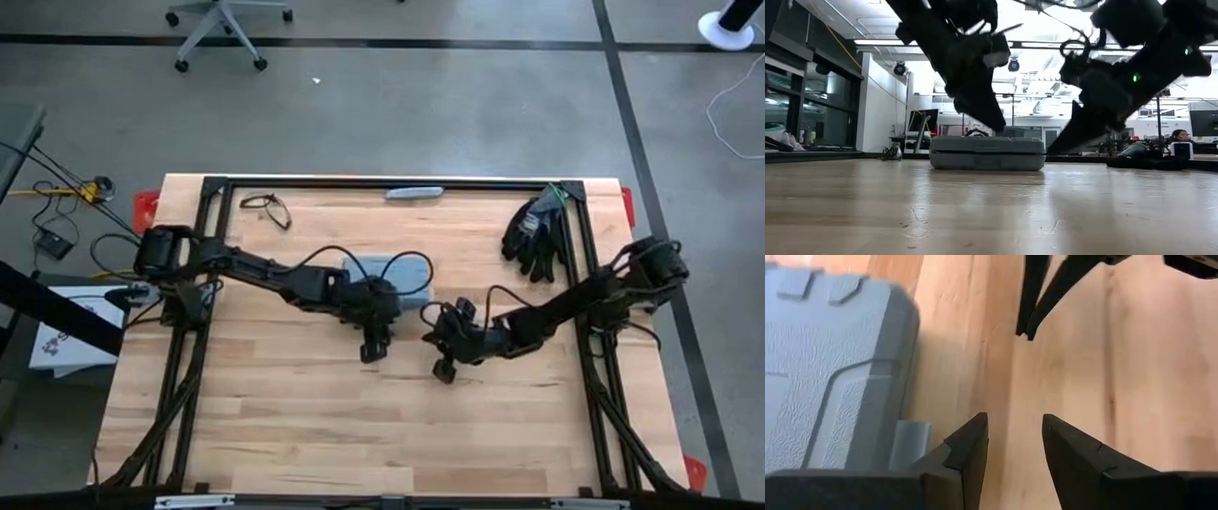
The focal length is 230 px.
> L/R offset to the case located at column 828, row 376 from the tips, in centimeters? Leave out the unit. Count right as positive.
-9.1
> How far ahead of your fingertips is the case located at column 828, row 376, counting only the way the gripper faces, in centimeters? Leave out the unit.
1.0
